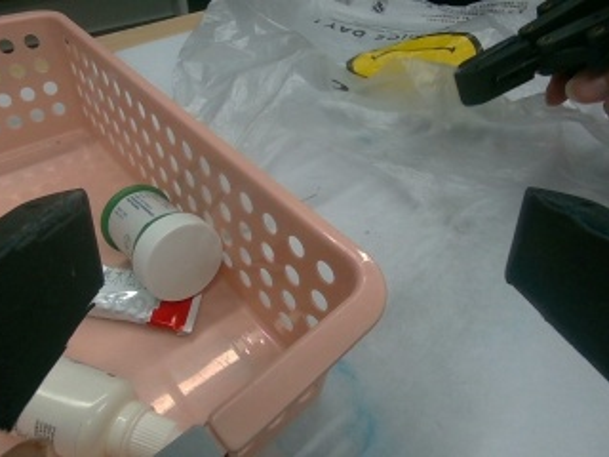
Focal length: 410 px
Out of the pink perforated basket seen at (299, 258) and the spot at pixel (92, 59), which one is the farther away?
The spot at pixel (92, 59)
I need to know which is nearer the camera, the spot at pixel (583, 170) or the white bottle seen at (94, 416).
The white bottle seen at (94, 416)
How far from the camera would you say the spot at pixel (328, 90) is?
371 millimetres
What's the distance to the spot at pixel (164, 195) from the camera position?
222 millimetres
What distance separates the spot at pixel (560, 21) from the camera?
237 millimetres
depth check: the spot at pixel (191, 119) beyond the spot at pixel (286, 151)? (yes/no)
No
